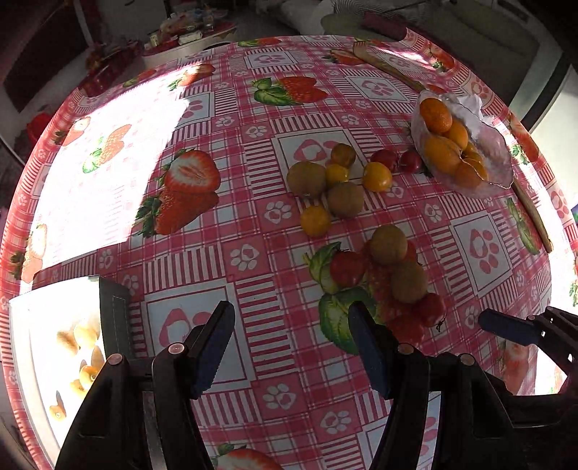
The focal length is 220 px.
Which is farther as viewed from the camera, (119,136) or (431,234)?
(119,136)

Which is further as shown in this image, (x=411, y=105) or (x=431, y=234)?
(x=411, y=105)

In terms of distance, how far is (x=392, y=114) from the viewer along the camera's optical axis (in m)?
0.21

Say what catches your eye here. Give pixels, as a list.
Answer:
- white tray [22, 347]

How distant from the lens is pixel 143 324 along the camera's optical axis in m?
0.13

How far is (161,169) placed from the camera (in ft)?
0.58

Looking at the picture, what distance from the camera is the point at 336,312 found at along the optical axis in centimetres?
13.3

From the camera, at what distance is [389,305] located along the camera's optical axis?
13.4 cm

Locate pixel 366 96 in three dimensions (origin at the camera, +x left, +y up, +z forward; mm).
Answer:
(-93, 186, 219)

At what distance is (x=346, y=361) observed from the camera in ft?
0.40

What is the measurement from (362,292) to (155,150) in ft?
0.76

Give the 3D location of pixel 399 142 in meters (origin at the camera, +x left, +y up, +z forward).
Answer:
(-0.109, 0.104, 0.189)

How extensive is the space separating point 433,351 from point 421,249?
0.08 m

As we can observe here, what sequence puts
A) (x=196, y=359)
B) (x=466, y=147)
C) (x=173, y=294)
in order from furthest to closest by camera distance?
(x=466, y=147) → (x=173, y=294) → (x=196, y=359)

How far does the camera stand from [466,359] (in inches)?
2.30

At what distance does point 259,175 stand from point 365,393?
0.572 ft

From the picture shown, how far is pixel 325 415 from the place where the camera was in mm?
108

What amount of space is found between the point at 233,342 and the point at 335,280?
73 millimetres
